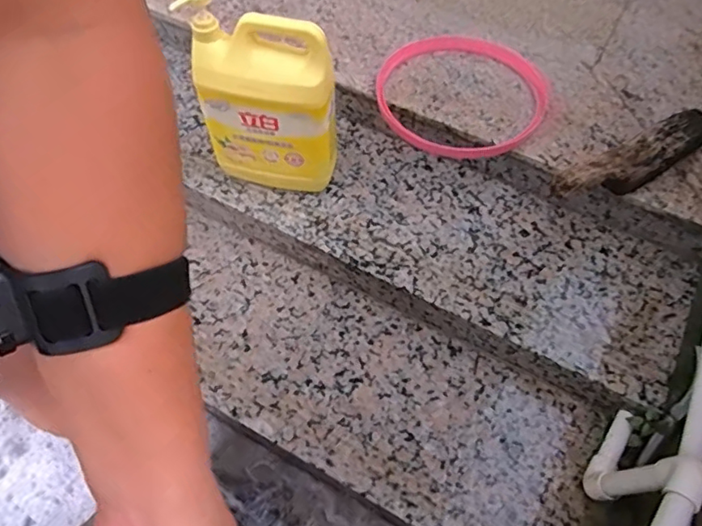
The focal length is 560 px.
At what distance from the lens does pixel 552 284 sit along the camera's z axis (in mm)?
751

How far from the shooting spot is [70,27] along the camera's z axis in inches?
7.86

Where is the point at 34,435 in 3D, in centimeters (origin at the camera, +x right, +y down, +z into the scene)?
(-45.1, 24.7, 81.5)

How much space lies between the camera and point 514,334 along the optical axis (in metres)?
0.715

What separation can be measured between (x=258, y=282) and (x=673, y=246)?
23.21 inches

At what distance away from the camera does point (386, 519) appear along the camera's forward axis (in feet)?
2.433

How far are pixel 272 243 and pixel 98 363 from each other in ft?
2.075

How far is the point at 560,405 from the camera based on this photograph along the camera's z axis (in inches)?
28.81

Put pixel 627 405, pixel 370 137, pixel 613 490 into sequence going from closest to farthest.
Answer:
pixel 613 490 → pixel 627 405 → pixel 370 137

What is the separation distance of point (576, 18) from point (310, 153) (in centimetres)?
54.3

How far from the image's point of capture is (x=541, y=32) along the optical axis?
92.5cm

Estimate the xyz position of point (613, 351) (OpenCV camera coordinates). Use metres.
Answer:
(0.330, 0.112, 0.696)

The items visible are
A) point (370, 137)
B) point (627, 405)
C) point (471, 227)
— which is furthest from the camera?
point (370, 137)

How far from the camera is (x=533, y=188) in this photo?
822 millimetres

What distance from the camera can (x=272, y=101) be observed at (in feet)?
2.327

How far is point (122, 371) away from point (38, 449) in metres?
0.698

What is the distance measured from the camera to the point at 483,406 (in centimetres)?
73.6

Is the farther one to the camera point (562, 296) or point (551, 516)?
point (562, 296)

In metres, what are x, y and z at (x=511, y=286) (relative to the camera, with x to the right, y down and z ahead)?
(0.218, 0.032, 0.754)

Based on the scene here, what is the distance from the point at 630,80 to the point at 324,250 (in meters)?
0.535

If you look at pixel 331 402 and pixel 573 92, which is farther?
pixel 573 92

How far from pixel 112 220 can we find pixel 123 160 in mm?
25

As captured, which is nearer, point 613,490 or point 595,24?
point 613,490
